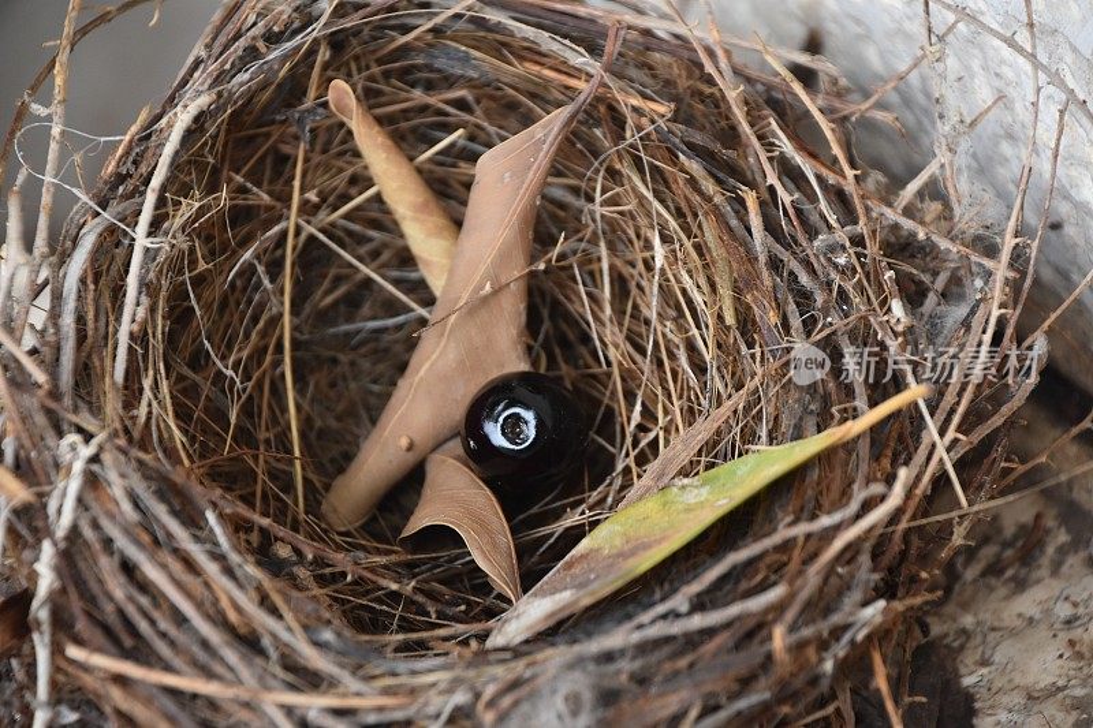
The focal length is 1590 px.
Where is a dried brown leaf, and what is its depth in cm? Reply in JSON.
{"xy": [462, 323], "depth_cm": 19.8}
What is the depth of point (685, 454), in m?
0.179
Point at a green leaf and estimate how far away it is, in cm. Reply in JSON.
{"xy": [667, 526], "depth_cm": 16.8}
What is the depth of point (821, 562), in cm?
15.7
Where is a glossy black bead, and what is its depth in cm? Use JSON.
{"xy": [525, 432], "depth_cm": 18.8}
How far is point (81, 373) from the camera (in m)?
0.174
